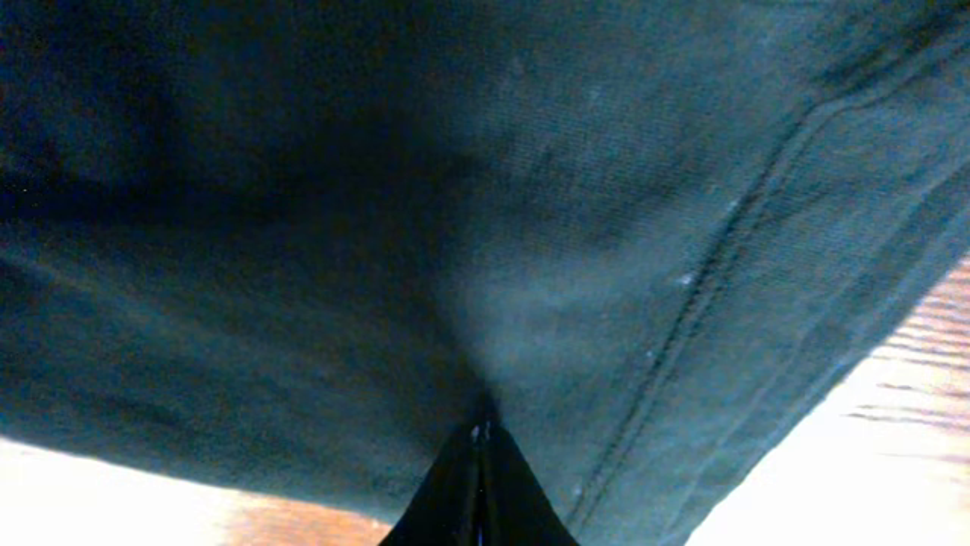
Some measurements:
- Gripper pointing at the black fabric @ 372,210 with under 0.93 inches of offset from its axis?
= No.
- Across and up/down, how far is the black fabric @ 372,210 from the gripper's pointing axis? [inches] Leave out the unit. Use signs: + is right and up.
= [-0.8, 1.7]
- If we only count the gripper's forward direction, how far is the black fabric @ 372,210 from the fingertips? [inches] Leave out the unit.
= 0.5
